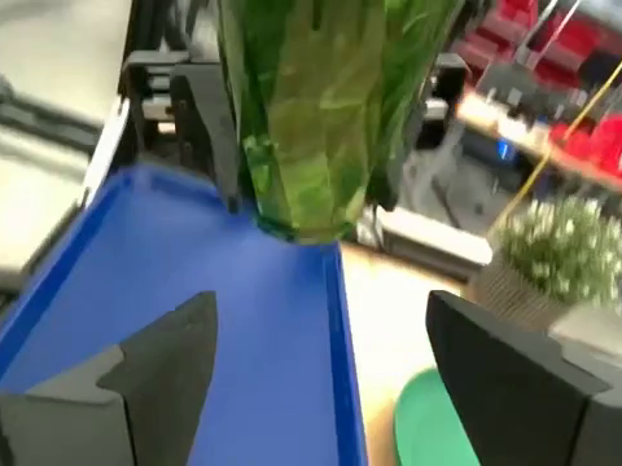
**Which is nearer to the camera, would you say: the point at x=109, y=373 or the point at x=130, y=241?**
The point at x=109, y=373

**The point at x=185, y=414 to the point at x=145, y=170, how far? Answer in meters.**
Around 0.575 m

**What depth does the camera see the point at x=494, y=372 at? Answer in meters.**
Around 0.079 m

**the depth at the point at x=467, y=288? Answer in meters.**
Around 0.713 m

**Estimate depth: the point at x=145, y=170. Answer in meters.**
Around 0.596 m

**What's the distance from my viewpoint to the point at x=587, y=56? Answer in meters.**
Around 3.928 m

**What distance separates the point at x=185, y=414 from the camera? Answer in meters.**
Around 0.080 m

**Distance, the point at x=467, y=288 to the point at x=109, y=373? Answer in meters.**
Around 0.715 m

